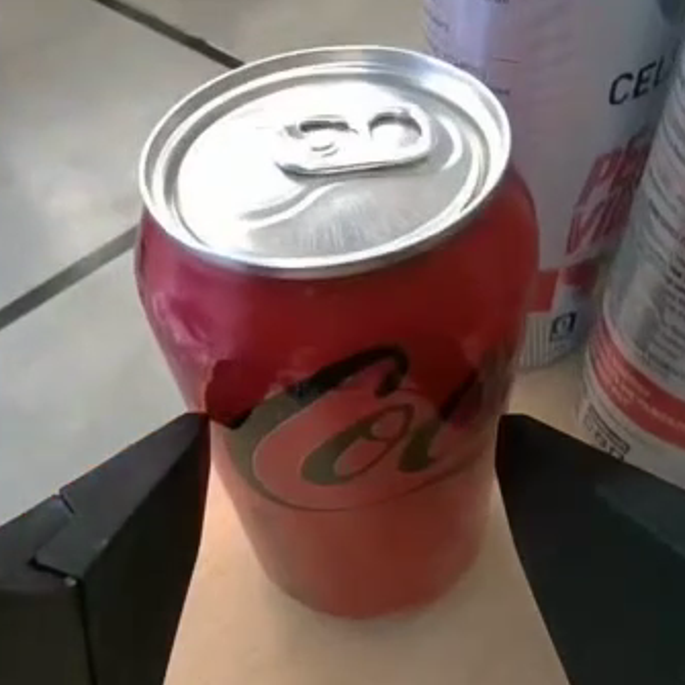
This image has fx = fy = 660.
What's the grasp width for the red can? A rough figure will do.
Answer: 56mm
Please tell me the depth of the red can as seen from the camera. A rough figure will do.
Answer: 85mm
